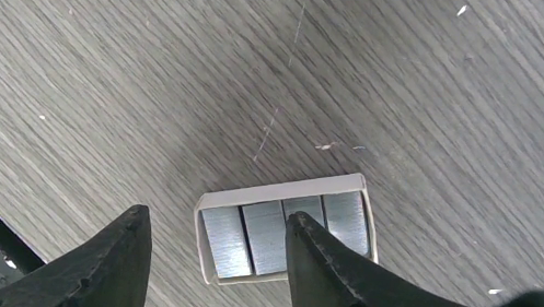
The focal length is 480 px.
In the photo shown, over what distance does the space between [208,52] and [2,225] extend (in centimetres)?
11.1

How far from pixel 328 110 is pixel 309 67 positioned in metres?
0.015

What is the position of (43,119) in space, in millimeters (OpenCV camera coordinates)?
(-82, -12, 163)

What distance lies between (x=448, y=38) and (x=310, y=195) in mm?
62

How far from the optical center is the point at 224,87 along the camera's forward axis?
0.154 metres

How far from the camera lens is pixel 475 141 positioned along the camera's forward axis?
153mm

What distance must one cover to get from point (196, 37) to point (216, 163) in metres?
0.042

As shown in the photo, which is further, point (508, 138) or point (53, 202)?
point (53, 202)

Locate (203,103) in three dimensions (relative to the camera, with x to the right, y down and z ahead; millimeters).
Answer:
(-23, -17, 156)

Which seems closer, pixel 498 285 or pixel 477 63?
pixel 477 63

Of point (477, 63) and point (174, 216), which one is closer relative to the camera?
point (477, 63)

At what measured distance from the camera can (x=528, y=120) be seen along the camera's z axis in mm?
149

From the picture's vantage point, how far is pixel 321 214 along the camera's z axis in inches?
6.07

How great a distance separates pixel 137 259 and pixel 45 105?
73mm

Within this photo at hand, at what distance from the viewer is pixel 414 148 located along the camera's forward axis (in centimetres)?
15.5

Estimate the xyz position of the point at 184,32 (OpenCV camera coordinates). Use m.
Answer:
(-0.028, -0.039, 0.149)

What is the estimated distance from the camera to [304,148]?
0.518 feet

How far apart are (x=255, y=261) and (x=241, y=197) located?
0.022 m

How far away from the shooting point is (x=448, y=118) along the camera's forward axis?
151 millimetres

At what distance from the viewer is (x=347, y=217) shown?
154mm

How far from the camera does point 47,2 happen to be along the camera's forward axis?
0.150 meters
